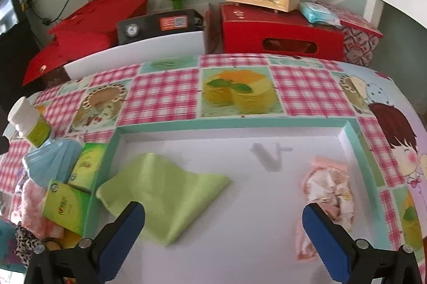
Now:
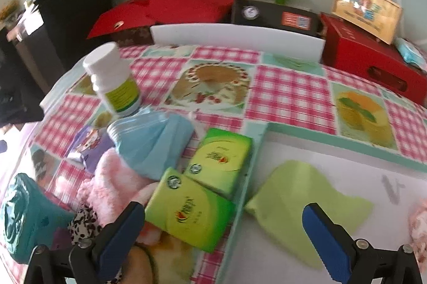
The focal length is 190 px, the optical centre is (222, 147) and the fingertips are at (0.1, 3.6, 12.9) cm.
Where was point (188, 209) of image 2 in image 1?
[64, 204]
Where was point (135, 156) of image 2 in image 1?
[38, 177]
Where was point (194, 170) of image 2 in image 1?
[72, 178]
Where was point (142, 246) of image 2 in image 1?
[55, 240]
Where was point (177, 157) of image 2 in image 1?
[67, 171]
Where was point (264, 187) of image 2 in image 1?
[110, 180]
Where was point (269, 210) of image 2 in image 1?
[115, 198]
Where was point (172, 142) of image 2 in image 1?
[62, 161]
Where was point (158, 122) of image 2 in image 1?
[56, 149]
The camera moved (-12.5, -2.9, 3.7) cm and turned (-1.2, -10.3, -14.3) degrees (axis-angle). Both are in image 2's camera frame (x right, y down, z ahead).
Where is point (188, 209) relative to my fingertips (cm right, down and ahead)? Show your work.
Match in image 1: (64, 204)
Lens distortion: too large to triangulate
Estimated depth ≈ 13.5 cm
Right of the camera ≈ -2.5 cm
Down from the camera ≈ 4.6 cm
Offset = (right, down, depth) − fingertips = (-2.5, 4.6, 13.5) − (0.1, 3.6, 12.9) = (-2.6, 1.0, 0.6) cm
Between the fingers? maybe
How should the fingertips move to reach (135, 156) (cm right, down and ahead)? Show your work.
Match in image 1: (38, 177)
Lens distortion: too large to triangulate
Estimated depth ≈ 15.2 cm
Right of the camera ≈ -7.5 cm
Down from the camera ≈ 0.8 cm
Offset = (right, down, depth) − fingertips = (-7.5, 0.8, 15.2) − (0.1, 3.6, 12.9) = (-7.6, -2.8, 2.3) cm
Between the fingers? no
